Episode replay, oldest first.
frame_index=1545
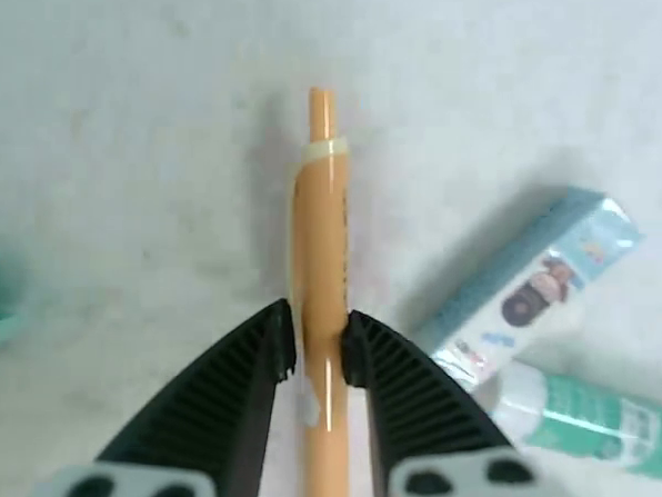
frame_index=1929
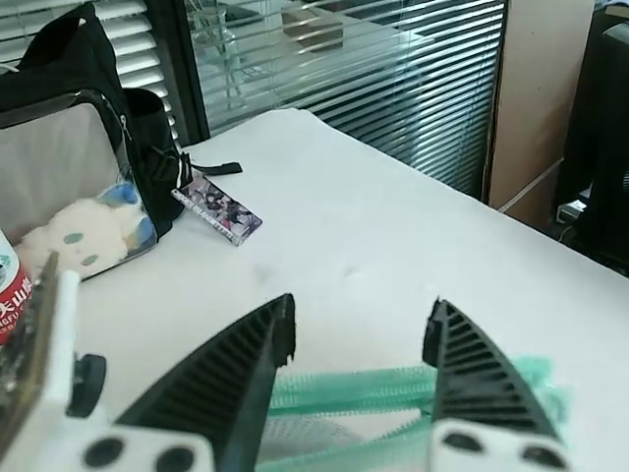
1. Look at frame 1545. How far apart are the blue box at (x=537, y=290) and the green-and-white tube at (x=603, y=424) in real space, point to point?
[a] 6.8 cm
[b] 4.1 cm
b
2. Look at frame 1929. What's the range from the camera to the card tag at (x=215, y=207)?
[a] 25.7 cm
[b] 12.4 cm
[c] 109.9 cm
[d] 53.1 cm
d
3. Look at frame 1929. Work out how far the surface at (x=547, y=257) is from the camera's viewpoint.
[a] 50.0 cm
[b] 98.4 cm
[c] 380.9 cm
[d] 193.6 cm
a
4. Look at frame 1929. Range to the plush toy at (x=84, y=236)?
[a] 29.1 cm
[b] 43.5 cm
b
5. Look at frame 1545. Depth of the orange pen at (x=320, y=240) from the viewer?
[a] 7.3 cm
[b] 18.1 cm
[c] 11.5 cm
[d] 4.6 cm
c
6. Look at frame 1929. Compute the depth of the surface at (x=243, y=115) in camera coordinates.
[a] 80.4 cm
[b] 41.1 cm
a
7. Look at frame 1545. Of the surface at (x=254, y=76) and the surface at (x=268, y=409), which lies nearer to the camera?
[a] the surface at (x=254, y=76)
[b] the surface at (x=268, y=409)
b
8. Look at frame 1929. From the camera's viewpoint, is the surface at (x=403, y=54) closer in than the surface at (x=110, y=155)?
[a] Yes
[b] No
b
